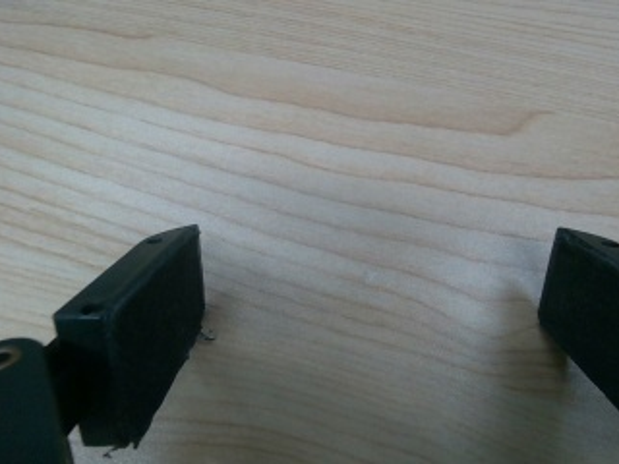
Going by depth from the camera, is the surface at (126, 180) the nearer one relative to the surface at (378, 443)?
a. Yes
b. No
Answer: b. No
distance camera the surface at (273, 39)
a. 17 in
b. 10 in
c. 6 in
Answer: c. 6 in
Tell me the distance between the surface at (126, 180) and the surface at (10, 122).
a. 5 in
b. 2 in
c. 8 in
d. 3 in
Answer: b. 2 in
